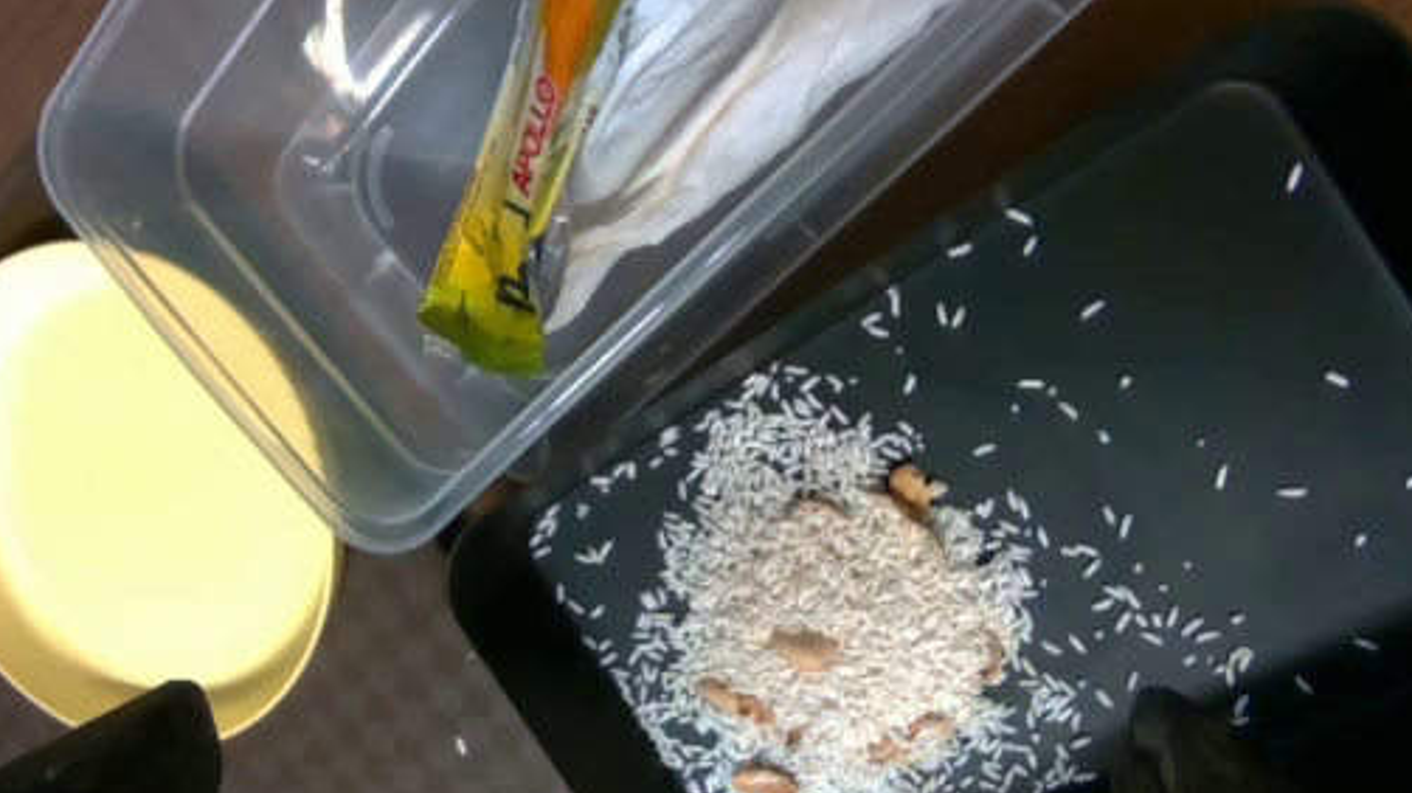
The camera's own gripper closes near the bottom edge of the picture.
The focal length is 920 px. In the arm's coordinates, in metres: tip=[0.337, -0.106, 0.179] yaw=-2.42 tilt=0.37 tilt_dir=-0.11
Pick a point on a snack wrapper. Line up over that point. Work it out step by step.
Snack wrapper: at (479, 307)
Spot straight below the gripper: (815, 453)
Offset right in the image ≈ -0.085 m
Offset up in the image ≈ 0.043 m
Image right, in the arm's axes = (cos(yaw), sin(yaw)) = (cos(-2.42), sin(-2.42)) = (-0.751, -0.661)
Image up, in the arm's axes = (-sin(yaw), cos(yaw)) = (0.661, -0.751)
Move = offset right × image right + offset up × image up = -0.085 × (-0.751, -0.661) + 0.043 × (0.661, -0.751) = (0.092, 0.024) m
Goal = tip + move = (0.337, -0.106) + (0.092, 0.024) = (0.429, -0.082) m
Distance to move = √(0.092² + 0.024²) = 0.095 m
Lined up before moving (within 0.02 m)? 0.095 ≥ 0.02, so no
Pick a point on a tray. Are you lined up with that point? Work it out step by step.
Tray: at (1267, 209)
Spot straight below the gripper: (815, 453)
Offset right in the image ≈ 0.112 m
Offset up in the image ≈ 0.069 m
Image right, in the arm's axes = (cos(yaw), sin(yaw)) = (cos(-2.42), sin(-2.42)) = (-0.751, -0.661)
Image up, in the arm's axes = (-sin(yaw), cos(yaw)) = (0.661, -0.751)
Move = offset right × image right + offset up × image up = 0.112 × (-0.751, -0.661) + 0.069 × (0.661, -0.751) = (-0.039, -0.126) m
Goal = tip + move = (0.337, -0.106) + (-0.039, -0.126) = (0.298, -0.232) m
Distance to move = √((-0.039)² + (-0.126)²) = 0.132 m
Lined up (within 0.02 m)? 0.132 ≥ 0.02, so no
